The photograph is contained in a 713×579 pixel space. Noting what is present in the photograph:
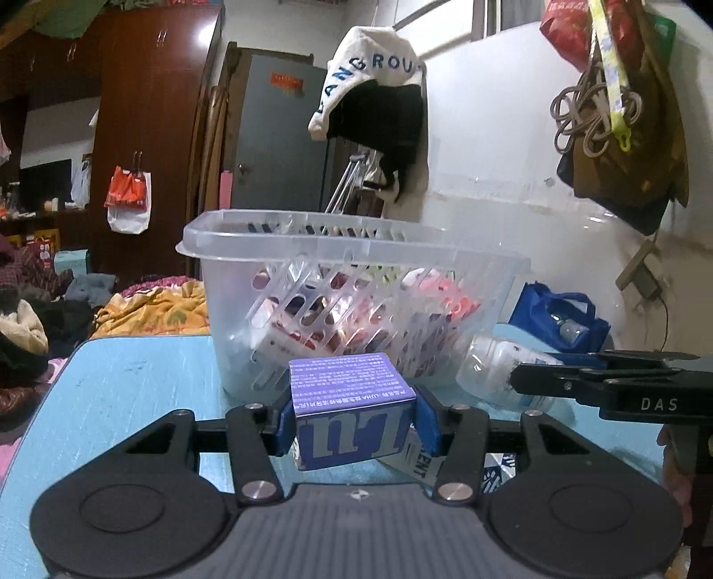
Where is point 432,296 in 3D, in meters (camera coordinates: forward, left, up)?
(0.244, -0.057, 0.014)

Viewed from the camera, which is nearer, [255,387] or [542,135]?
[255,387]

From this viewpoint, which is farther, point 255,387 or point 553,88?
point 553,88

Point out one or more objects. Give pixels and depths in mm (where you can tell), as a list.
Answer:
- clear slotted basket [356,250]
- blue table [133,383]: 226 mm
- blue bag [557,312]: 739 mm
- purple box [351,410]: 125 mm
- printed flat pack [419,459]

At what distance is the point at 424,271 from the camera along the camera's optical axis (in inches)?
8.97

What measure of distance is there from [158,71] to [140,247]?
1299mm

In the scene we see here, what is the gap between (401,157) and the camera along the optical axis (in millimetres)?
1285

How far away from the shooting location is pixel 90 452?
148mm

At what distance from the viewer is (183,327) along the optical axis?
85.2cm

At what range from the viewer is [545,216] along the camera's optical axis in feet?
2.578

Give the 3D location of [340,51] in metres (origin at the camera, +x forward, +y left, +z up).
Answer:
(1.064, 0.069, 1.112)

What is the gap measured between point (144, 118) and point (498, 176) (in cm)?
221.5

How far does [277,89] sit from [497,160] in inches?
81.77

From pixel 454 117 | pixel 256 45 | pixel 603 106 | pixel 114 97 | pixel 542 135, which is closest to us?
pixel 603 106

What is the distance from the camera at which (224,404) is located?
23.0 cm

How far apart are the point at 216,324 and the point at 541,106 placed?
3.398 feet

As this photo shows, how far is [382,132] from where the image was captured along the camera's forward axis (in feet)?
3.976

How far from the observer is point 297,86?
2184mm
